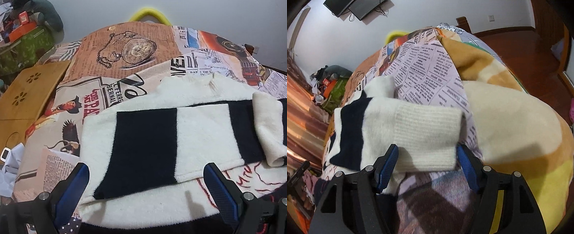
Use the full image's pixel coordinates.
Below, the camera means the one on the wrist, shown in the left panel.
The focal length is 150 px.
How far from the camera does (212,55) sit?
0.410 meters

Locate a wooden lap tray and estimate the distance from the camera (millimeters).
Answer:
[20, 110], 405 millimeters

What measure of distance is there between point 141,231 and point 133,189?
0.186 feet

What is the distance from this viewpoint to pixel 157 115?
254 millimetres

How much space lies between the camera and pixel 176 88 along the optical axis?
30.0 centimetres

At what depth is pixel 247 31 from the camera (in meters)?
1.158

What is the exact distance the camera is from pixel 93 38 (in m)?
0.575

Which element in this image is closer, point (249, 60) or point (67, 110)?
point (67, 110)

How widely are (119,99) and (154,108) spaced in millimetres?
116

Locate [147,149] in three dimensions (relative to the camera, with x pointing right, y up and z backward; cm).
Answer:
(0.6, -4.7, -21.5)

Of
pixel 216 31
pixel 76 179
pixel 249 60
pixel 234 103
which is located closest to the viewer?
pixel 76 179

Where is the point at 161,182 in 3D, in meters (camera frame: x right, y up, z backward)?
(0.022, -0.078, -0.169)

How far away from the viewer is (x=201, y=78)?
1.024ft

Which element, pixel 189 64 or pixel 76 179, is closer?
pixel 76 179

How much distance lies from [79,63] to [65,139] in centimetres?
35.1

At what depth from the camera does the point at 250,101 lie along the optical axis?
247mm

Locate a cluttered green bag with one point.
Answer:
[22,48]

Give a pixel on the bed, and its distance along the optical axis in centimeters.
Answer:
(101, 102), 34.8 centimeters

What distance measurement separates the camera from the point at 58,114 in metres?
0.300

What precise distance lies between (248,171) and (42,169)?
1.077 ft
